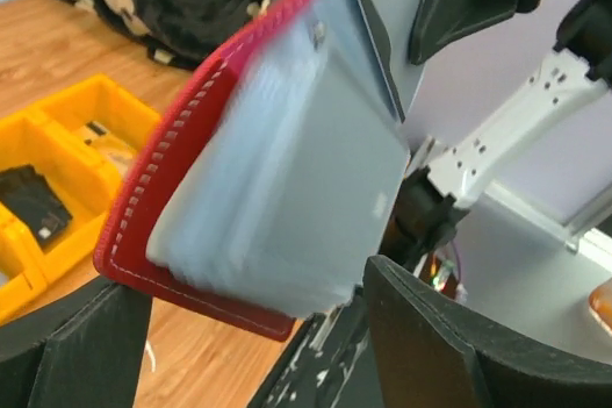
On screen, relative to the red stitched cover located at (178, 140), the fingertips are lower.
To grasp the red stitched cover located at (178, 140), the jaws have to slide left.
